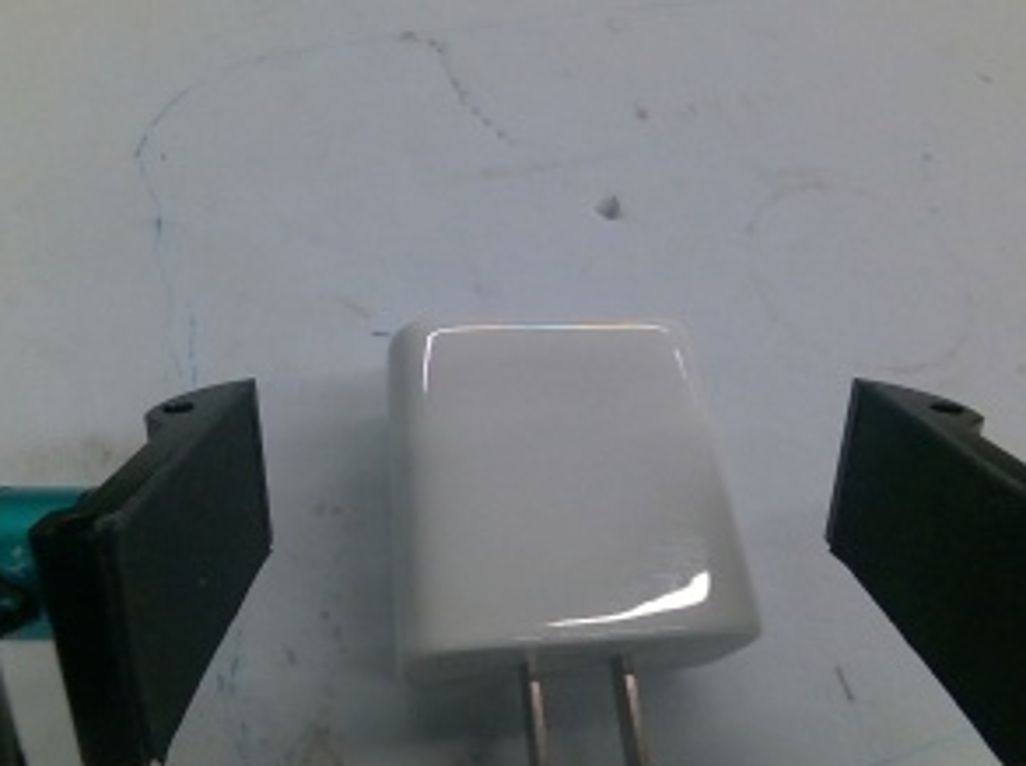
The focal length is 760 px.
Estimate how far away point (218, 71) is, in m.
0.171
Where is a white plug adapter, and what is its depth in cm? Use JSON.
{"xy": [569, 547], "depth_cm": 9.8}
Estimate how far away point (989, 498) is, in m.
0.076
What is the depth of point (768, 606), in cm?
12.4
